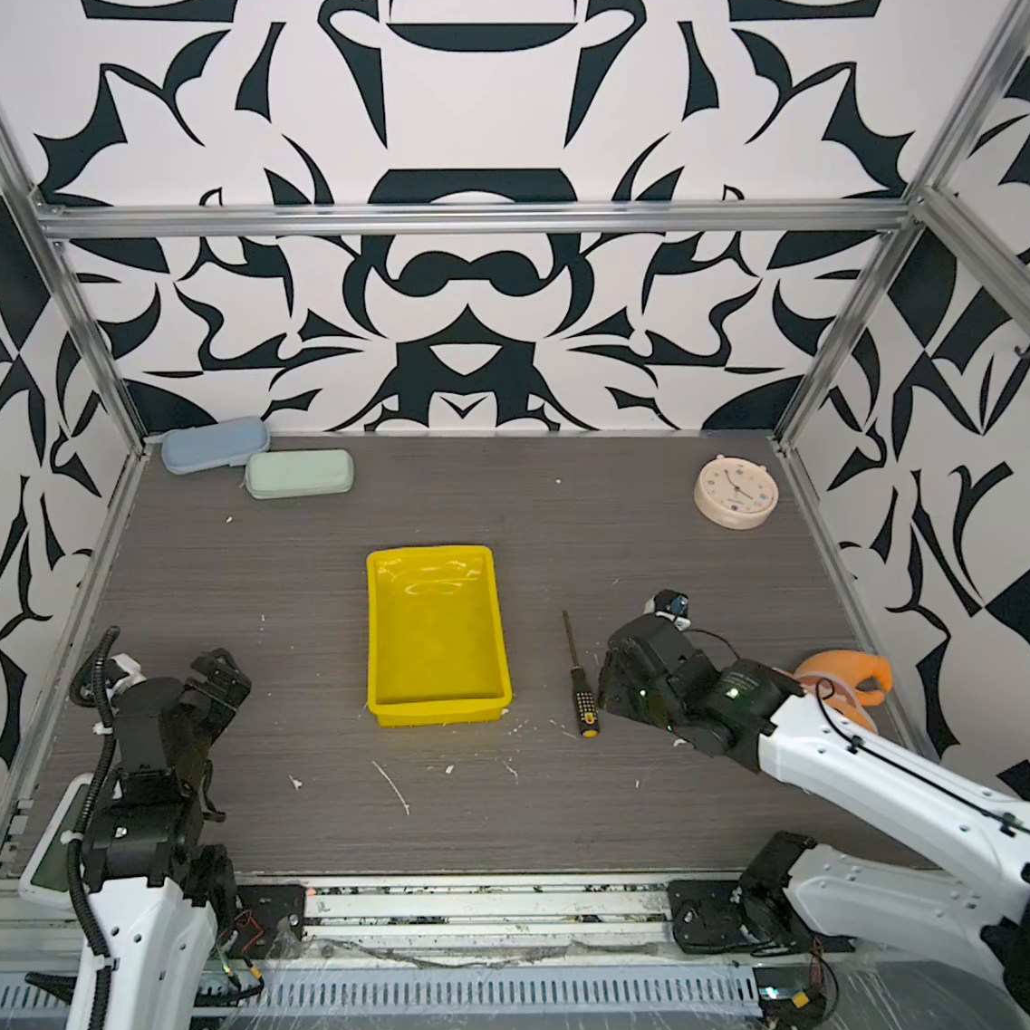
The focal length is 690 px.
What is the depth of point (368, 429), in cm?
128.2
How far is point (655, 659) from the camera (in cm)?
63.3
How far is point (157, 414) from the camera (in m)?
1.256
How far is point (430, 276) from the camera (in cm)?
104.6
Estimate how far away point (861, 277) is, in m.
1.032
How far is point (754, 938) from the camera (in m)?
0.730
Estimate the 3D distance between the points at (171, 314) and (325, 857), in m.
0.818
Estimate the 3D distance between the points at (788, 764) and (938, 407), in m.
0.637
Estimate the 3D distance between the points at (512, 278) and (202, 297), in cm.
48.0
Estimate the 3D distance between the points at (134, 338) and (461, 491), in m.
0.593
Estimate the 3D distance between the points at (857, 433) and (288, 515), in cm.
91.8
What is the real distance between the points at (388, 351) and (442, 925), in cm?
82.6
